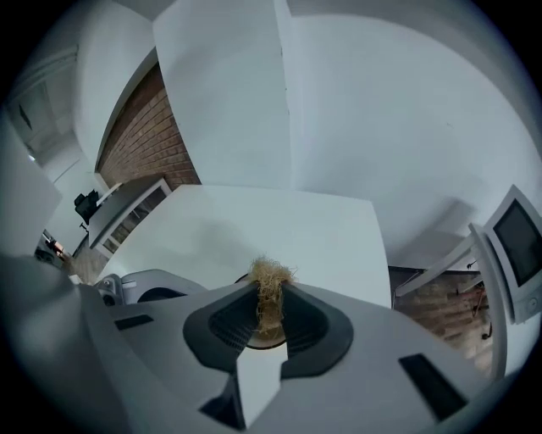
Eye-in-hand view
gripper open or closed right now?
It's closed around a tan, bristly object.
Depth check: is the point at x=389, y=232 in front of the point at x=257, y=290 from the camera's point of view?
no
The point at x=193, y=194 and the spot seen at x=269, y=288: which of them is farther from the lens?
the point at x=193, y=194
Camera distance of the point at x=279, y=104?
~23.9 cm
Can you tell if the point at x=187, y=214 is more than 30 cm away from the camera?
yes
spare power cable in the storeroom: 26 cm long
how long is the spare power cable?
The spare power cable is 26 cm long.
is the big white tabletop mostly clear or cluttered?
mostly clear
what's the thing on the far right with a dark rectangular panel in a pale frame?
a device with a screen
